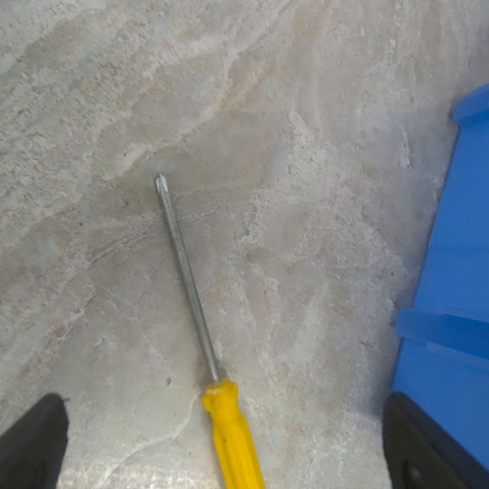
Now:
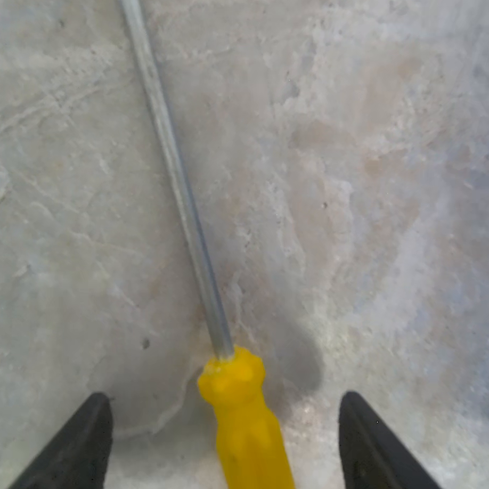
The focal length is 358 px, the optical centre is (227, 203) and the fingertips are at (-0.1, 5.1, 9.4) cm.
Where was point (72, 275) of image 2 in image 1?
[127, 342]
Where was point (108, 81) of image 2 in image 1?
[150, 232]
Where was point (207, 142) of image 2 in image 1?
[202, 261]
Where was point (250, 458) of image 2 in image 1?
[234, 442]
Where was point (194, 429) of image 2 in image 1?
[197, 434]
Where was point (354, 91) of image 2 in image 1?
[276, 230]
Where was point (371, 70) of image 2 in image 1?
[284, 219]
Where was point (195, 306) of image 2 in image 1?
[197, 356]
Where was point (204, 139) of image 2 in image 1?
[201, 260]
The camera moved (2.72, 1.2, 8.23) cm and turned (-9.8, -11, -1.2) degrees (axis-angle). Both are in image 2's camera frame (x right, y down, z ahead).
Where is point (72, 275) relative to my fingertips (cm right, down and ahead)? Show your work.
Match in image 1: (127, 342)
Lens distortion: small
With the camera's turn undone = (127, 342) rotated by (9.8, 11, 1.2) degrees = (199, 271)
Disparity in x = 199 - 72 = 127 px
Pixels from centre = 199 - 227 = -28 px
Depth = (focal length * move right - pixels from centre * move ahead) / disparity = (358 * 2.72 - (-28) * 8.23) / 127 = (973.76 - (-230.44)) / 127 = 1204.2 / 127 = 9.5 cm
Right of the camera = (x - centre x) * depth / focal length = (72 - 227) * 9.5 / 358 = -4.1 cm
Down from the camera = (y - centre y) * depth / focal length = (275 - 203) * 9.5 / 358 = 1.9 cm
From the fingertips = (right, down, depth) - fingertips = (-4.1, 1.9, 9.5) - (-0.1, 5.1, 9.4) = (-4.0, -3.2, 0.1) cm
Between the fingers? no
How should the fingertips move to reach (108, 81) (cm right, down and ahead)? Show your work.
Match in image 1: (150, 232)
Lens distortion: small
With the camera's turn undone = (150, 232) rotated by (9.8, 11, 1.2) degrees = (220, 170)
Disparity in x = 220 - 108 = 112 px
Pixels from centre = 220 - 227 = -7 px
Depth = (focal length * move right - pixels from centre * move ahead) / disparity = (358 * 2.72 - (-7) * 8.23) / 112 = (973.76 - (-57.61)) / 112 = 1031.37 / 112 = 9.2 cm
Right of the camera ≈ -3.1 cm
Down from the camera ≈ -2.9 cm
From the fingertips = (right, down, depth) - fingertips = (-3.1, -2.9, 9.2) - (-0.1, 5.1, 9.4) = (-3.0, -8.0, -0.2) cm
Between the fingers? no
